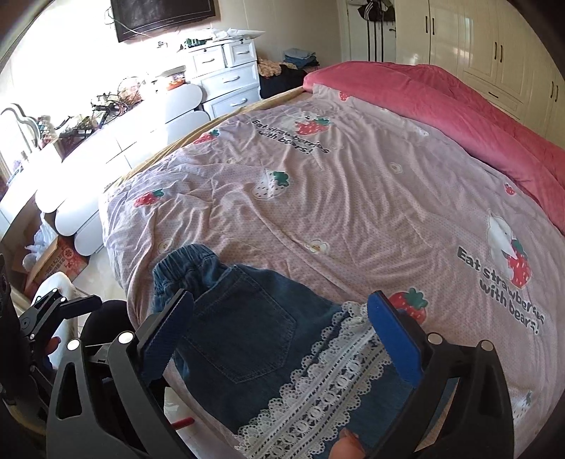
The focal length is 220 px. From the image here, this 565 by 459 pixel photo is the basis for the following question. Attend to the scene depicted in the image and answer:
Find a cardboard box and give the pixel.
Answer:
[53, 261]

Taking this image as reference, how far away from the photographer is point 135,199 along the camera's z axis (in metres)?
0.40

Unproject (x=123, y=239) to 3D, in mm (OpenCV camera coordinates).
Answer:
(-303, 13, 338)

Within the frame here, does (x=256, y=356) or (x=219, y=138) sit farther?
(x=219, y=138)

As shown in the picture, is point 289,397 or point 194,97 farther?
point 194,97

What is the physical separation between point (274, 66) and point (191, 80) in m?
0.71

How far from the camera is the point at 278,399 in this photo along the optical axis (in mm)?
167

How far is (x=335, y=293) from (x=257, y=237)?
0.14 m

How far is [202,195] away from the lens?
0.40 meters

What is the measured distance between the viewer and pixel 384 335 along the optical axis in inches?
3.46

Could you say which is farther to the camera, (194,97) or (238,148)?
(194,97)

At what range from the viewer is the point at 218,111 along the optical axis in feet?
4.27

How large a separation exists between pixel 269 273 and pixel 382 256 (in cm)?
16.1

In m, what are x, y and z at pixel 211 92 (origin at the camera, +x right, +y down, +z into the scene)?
(-0.465, -0.946, 1.185)

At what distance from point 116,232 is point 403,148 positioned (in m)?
0.67

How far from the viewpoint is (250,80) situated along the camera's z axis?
133.3cm

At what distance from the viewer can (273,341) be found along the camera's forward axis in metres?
0.21

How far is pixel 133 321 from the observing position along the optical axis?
261mm
